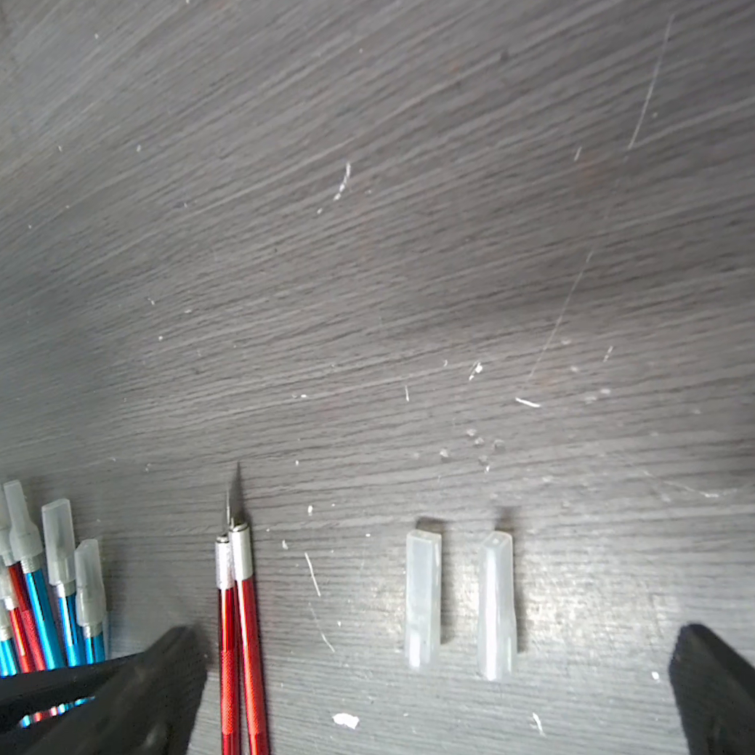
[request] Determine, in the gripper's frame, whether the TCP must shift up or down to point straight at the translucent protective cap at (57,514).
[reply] Down.
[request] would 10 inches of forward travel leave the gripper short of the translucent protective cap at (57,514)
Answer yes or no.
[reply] No.
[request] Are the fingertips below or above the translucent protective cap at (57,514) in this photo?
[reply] Below.
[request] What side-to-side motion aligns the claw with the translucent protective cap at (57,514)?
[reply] Left 215 millimeters.
